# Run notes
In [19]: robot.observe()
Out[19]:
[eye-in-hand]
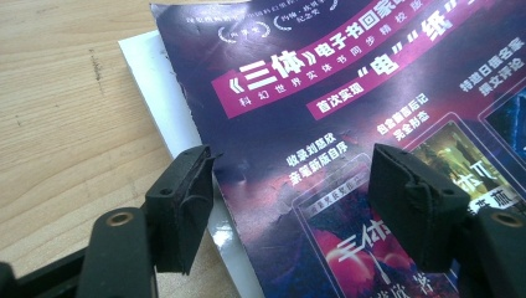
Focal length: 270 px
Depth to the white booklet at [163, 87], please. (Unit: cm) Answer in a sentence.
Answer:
The camera depth at the white booklet at [163, 87] is 12.9 cm.
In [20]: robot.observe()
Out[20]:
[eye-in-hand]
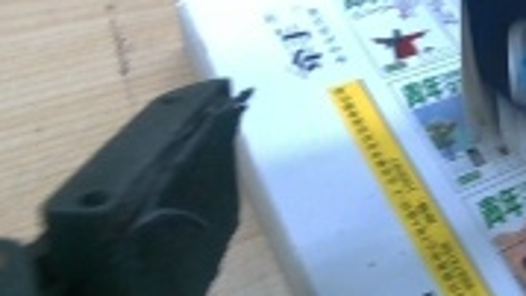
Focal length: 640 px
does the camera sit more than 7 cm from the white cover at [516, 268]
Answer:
yes
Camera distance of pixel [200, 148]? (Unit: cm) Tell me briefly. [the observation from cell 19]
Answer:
The distance from the camera to pixel [200, 148] is 9.5 cm.
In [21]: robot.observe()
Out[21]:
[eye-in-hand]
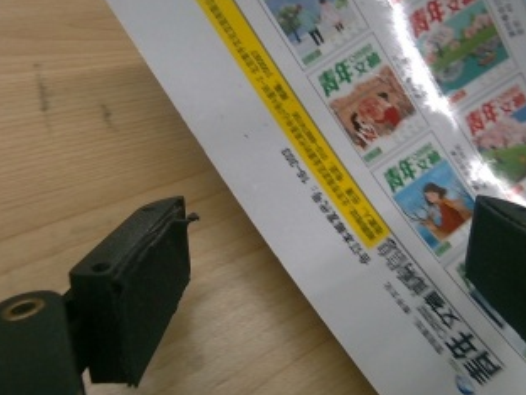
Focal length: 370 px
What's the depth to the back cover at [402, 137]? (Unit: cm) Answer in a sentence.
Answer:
Along the camera's viewing axis, the back cover at [402, 137] is 11.7 cm out.
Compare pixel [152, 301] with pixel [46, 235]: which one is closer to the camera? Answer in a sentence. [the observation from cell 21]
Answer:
When pixel [152, 301] and pixel [46, 235] are compared by distance to the camera, the closer is pixel [152, 301].
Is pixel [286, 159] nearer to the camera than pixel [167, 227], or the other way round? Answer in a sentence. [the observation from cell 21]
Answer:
Measured from the camera, the closer of pixel [167, 227] and pixel [286, 159] is pixel [167, 227].
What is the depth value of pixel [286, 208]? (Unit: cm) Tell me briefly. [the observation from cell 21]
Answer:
From the lens, pixel [286, 208] is about 10.9 cm away.
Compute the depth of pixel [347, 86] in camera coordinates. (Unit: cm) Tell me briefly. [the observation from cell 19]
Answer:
The z-distance from the camera to pixel [347, 86] is 14.0 cm.
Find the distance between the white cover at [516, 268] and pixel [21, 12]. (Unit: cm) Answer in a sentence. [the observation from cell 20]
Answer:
Measured in 3D, the distance from the white cover at [516, 268] to pixel [21, 12] is 16.1 cm.
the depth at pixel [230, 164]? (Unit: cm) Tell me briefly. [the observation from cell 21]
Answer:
In camera coordinates, pixel [230, 164] has a depth of 11.0 cm.
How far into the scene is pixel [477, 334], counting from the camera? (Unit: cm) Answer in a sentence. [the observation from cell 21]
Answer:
From where the picture was taken, pixel [477, 334] is about 10.4 cm away.
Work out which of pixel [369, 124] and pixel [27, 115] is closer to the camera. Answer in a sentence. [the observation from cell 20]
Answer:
When pixel [369, 124] and pixel [27, 115] are compared by distance to the camera, the closer is pixel [369, 124].
